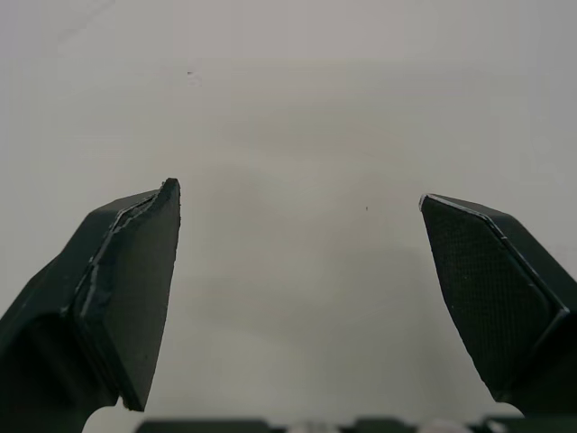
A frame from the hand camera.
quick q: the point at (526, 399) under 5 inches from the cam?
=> Yep.
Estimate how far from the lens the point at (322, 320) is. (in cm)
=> 11
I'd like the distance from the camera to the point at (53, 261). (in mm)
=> 61
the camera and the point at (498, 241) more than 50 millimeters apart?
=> Yep.
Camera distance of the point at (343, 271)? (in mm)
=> 112
